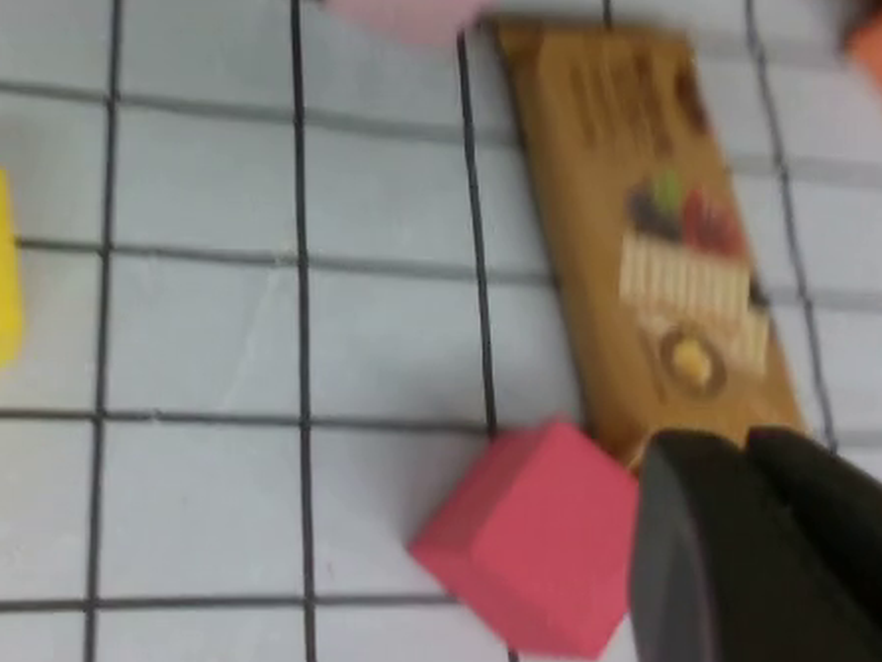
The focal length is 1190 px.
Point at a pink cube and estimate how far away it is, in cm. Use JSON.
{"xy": [527, 542], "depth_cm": 26.0}
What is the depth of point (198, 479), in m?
0.282
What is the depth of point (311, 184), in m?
0.319
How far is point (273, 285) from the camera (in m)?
0.305
